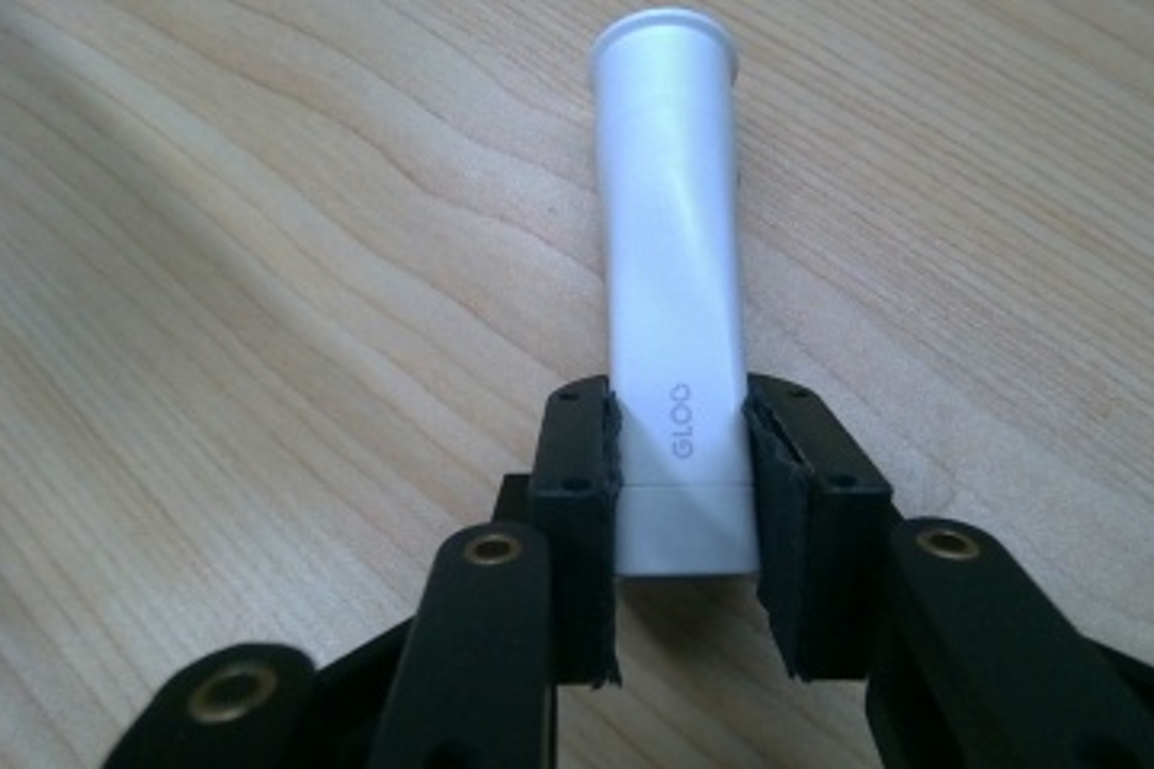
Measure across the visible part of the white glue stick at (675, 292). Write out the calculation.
Actual size ≈ 1.6 cm
Endpoints: (611, 296), (739, 290)
Apparent size = sqrt((739 - 611)^2 + (296 - 290)^2) = 128 px
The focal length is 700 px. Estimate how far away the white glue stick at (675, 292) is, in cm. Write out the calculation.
Depth = focal length * actual size / apparent size = 700 * 1.6 / 128 = 8.8 cm
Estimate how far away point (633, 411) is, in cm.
8.7
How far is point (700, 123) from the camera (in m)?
0.09
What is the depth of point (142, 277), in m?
0.13
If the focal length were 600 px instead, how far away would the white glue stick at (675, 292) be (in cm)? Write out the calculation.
Depth = focal length * actual size / apparent size = 600 * 1.6 / 128 = 7.5 cm
